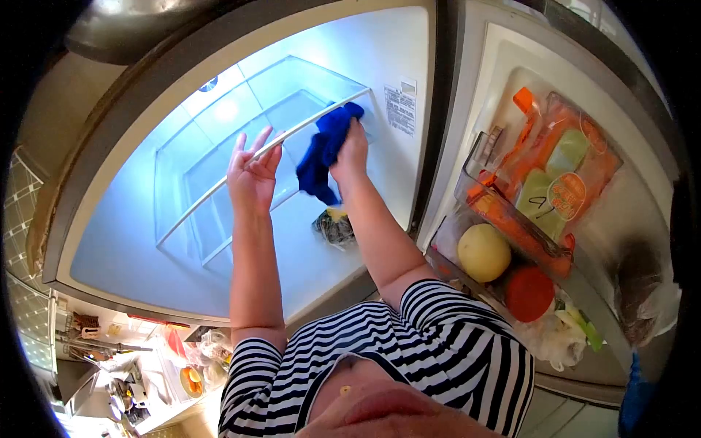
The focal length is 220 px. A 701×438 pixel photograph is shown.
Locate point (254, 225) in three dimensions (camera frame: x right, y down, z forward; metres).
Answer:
(-0.137, -0.010, 0.315)

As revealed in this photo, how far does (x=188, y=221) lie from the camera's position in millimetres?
444

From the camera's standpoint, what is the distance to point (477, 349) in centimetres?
16.0

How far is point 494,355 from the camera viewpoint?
0.14m

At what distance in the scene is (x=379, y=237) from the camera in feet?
1.28

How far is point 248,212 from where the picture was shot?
12.02 inches

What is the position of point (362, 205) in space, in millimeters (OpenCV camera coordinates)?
(26, -45, 377)

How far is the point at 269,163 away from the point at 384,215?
0.692ft

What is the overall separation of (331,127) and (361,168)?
0.09m

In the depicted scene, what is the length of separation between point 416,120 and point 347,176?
146mm

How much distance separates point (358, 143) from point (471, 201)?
0.728 feet

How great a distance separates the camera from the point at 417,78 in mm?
231

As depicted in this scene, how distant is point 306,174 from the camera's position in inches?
15.85

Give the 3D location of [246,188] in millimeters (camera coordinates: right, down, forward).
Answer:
(-143, -63, 295)

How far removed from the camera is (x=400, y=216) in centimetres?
61.8

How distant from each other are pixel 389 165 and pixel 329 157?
17.9cm

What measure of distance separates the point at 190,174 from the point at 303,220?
412 millimetres

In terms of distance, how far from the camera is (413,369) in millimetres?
181
